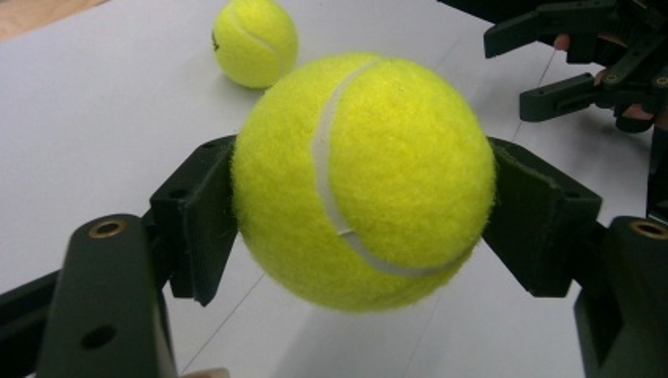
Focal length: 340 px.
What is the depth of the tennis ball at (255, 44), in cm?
25.0
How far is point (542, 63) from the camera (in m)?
0.367
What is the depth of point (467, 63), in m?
0.350
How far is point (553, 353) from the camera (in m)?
0.192
